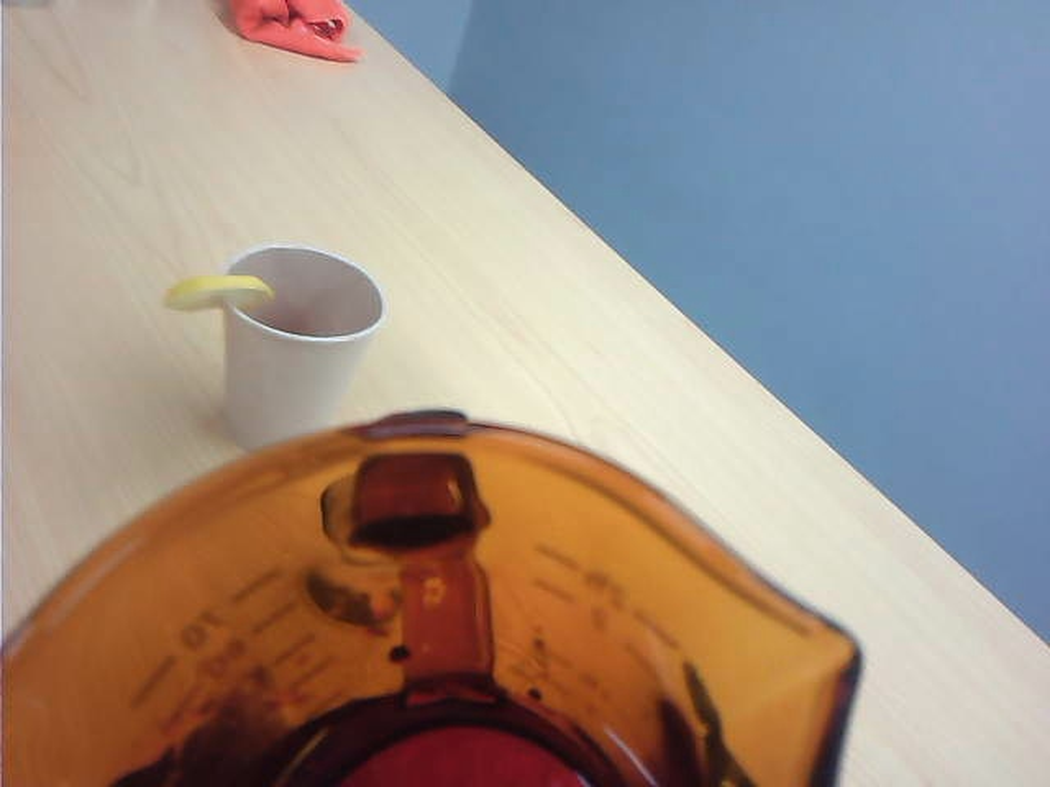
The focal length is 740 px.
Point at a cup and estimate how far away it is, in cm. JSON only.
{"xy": [292, 348], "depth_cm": 33.4}
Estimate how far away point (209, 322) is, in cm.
45.2
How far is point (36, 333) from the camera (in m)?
0.399
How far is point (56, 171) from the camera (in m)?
0.505
